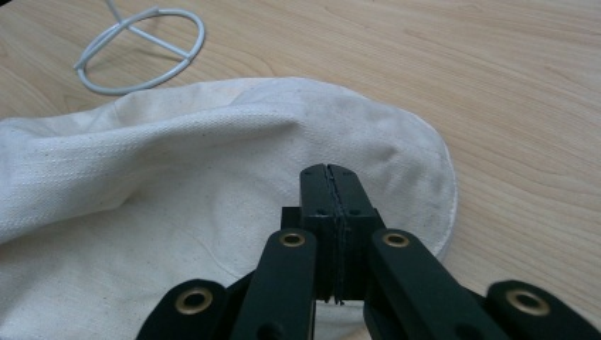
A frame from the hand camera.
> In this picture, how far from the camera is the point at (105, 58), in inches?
12.9 in
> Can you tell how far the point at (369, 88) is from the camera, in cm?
25.1 cm
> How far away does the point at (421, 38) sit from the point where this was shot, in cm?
27.5 cm
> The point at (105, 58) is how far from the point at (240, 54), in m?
0.153 m
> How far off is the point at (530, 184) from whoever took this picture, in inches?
7.4 in
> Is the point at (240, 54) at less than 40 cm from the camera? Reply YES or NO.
YES
